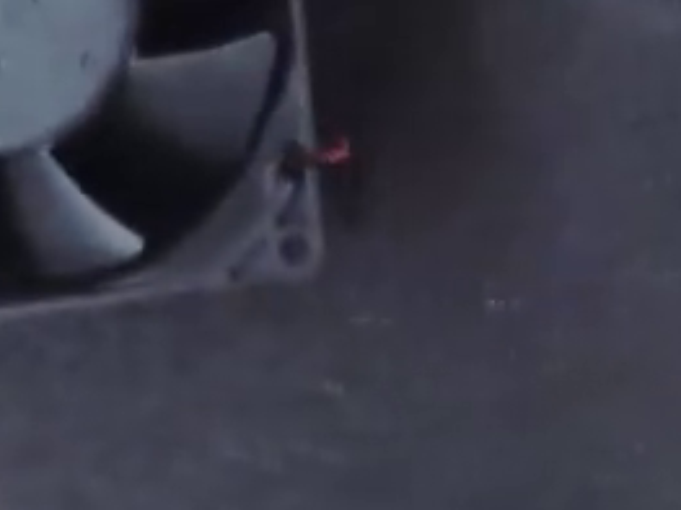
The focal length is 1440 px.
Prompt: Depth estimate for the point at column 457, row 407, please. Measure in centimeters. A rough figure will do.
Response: 25 centimeters.

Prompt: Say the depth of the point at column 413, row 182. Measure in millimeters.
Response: 245 millimeters.

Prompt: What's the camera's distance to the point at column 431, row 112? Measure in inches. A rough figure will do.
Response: 10 inches.

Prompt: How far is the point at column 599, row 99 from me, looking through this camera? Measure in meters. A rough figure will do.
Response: 0.24 meters.

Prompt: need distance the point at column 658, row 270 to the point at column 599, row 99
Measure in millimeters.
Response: 32 millimeters.

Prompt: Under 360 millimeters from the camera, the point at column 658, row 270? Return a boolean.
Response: True

